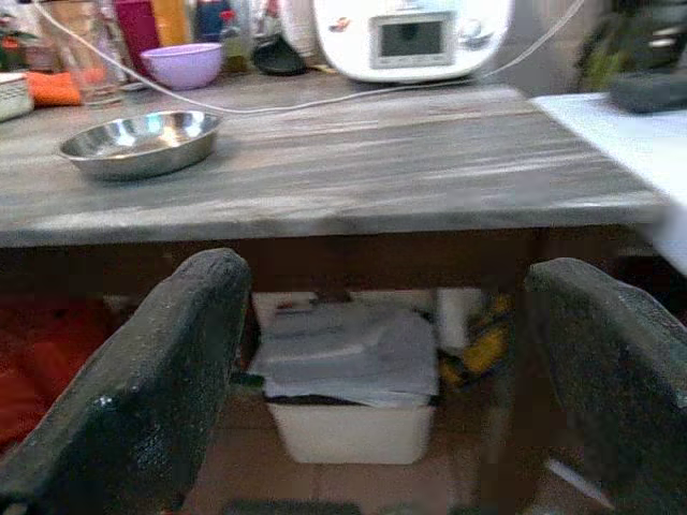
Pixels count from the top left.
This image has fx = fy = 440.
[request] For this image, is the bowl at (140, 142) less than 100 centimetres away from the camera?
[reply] yes
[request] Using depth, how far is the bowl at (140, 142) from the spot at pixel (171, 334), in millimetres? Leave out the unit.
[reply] 472
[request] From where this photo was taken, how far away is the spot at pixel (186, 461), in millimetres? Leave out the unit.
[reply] 70
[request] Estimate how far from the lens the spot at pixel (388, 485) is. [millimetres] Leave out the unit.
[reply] 882
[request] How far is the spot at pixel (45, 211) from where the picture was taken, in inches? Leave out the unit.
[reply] 14.2
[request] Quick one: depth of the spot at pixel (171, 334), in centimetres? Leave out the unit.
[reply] 6.5
